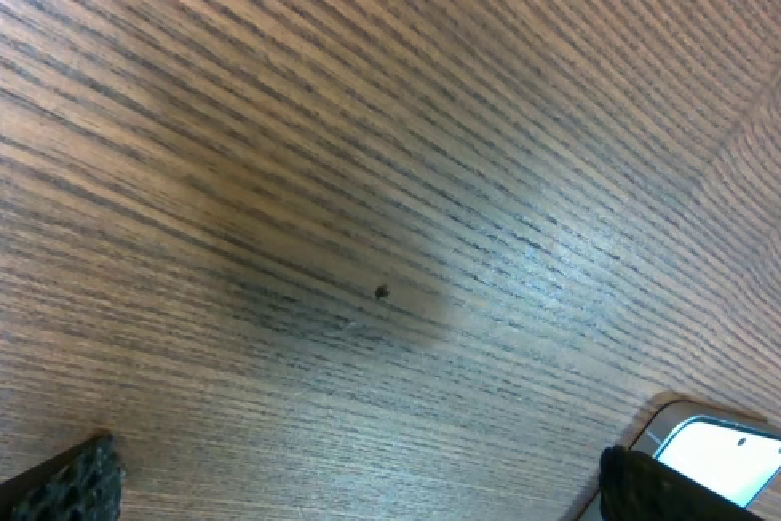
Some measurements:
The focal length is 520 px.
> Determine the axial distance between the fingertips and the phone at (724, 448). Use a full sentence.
Measured along the approach axis, the fingertips are short of the phone at (724, 448) by 53 mm.
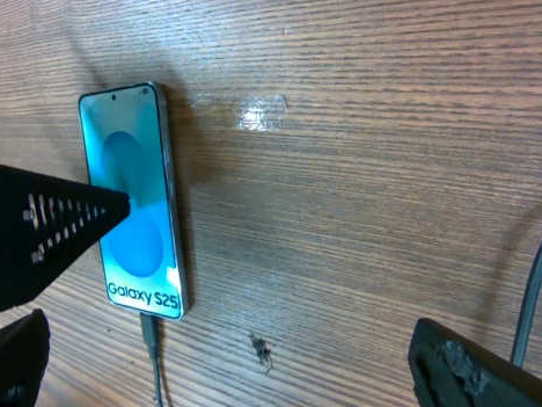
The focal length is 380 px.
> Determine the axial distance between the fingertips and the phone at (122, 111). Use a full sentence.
Measured along the approach axis, the fingertips are short of the phone at (122, 111) by 150 mm.
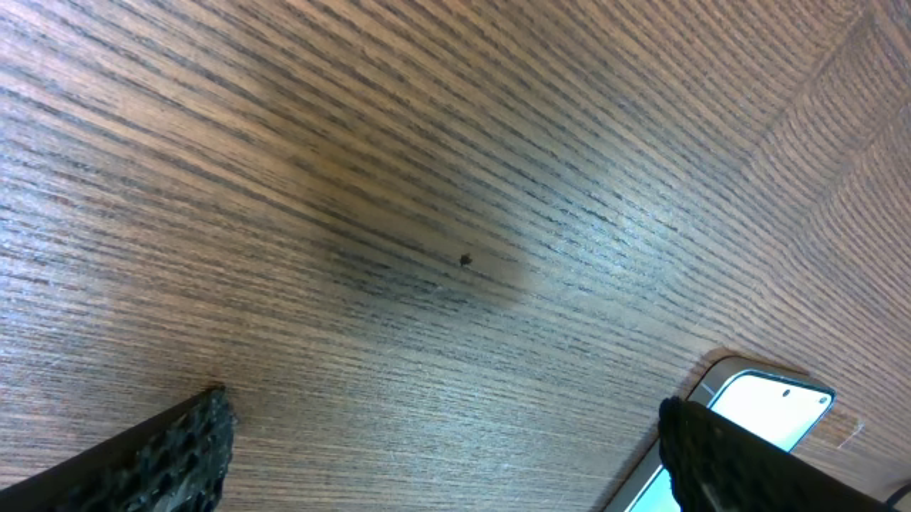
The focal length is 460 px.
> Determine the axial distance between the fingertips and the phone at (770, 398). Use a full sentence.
Measured along the approach axis, the fingertips are short of the phone at (770, 398) by 53 mm.
